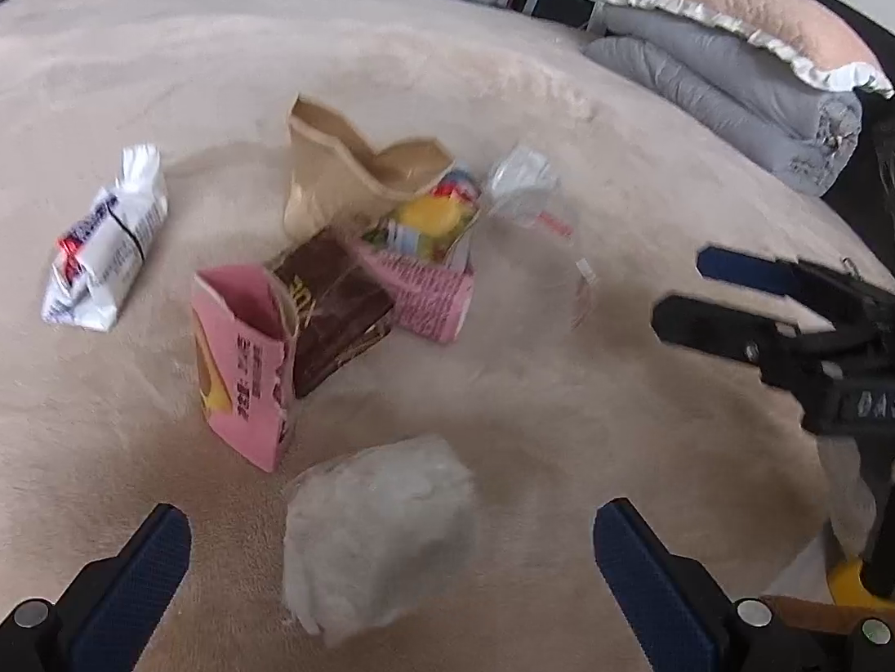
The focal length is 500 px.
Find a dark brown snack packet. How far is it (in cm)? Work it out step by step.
Position in the image: (334, 307)
Edge pixels: (278, 261), (352, 358)
Span in pixels = √((352 − 278)² + (358 − 261)²) = 122 px
Actual span ≈ 5.1 cm
Distance = focal length × actual span ÷ span in pixels = 500 × 5.1 ÷ 122 = 20.9 cm
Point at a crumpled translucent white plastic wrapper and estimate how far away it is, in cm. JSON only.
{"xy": [376, 536], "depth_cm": 13.2}
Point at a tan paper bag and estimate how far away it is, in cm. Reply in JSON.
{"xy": [358, 167], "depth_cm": 18.9}
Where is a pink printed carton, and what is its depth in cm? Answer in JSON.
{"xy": [245, 363], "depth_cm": 14.2}
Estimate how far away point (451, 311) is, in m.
0.218
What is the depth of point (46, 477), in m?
0.142
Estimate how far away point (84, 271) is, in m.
0.175
